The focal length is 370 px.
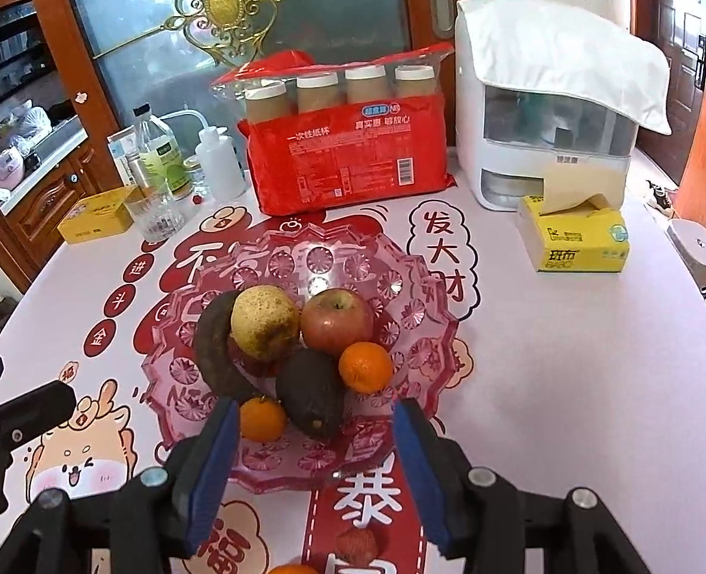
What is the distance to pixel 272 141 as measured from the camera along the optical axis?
441 millimetres

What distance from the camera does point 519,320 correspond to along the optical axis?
36.4 cm

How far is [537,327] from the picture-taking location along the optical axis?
1.167 ft

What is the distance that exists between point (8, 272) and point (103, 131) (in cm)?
88.7

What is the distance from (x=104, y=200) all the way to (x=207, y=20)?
1.304 ft

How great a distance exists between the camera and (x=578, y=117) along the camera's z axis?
371 millimetres

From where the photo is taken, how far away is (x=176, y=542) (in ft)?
0.181

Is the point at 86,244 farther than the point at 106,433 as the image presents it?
Yes

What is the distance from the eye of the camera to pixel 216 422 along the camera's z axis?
9.5 cm

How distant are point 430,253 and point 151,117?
1.704 ft

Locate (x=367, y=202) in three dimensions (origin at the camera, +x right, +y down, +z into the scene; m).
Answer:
(0.023, -0.126, 0.535)

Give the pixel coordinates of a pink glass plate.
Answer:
(435, 305)

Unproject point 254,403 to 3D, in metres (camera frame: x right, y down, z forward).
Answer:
(-0.077, 0.093, 0.274)

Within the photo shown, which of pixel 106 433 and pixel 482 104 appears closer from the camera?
pixel 106 433

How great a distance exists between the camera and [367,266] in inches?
14.69

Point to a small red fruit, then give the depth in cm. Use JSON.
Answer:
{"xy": [358, 544], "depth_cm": 21.1}

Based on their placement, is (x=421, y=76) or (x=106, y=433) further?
(x=421, y=76)

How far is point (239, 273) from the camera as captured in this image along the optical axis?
382mm

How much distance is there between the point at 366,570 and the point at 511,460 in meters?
0.149
